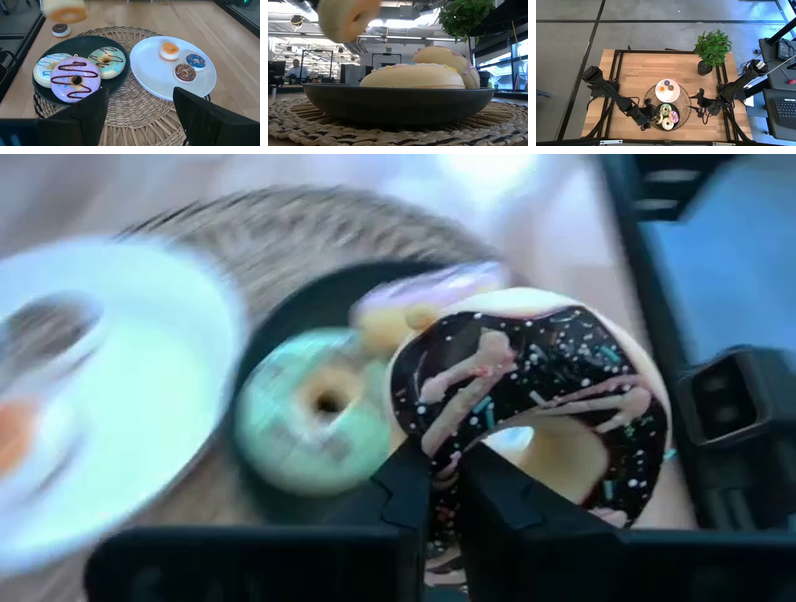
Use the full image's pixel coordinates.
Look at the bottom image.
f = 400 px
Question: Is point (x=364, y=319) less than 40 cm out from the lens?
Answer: yes

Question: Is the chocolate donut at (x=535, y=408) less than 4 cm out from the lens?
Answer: no

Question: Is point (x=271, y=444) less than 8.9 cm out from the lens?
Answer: no

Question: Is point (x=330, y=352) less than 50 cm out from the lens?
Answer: yes

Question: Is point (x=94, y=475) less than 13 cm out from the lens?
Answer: no

